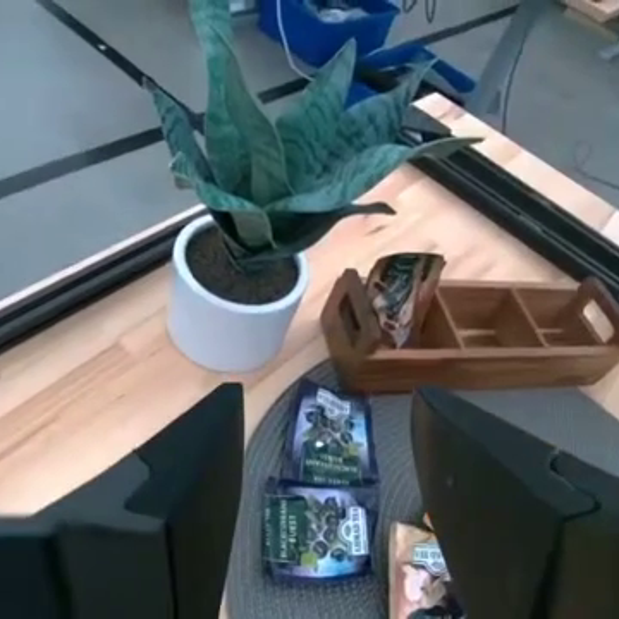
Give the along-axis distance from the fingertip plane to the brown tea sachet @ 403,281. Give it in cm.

30 cm

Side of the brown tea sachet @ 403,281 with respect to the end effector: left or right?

right

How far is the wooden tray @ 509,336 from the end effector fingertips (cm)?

41 cm

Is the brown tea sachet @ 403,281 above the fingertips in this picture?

yes

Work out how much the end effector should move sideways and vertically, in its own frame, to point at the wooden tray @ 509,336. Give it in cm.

19 cm to the right, 12 cm down

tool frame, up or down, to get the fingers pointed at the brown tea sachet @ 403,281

down

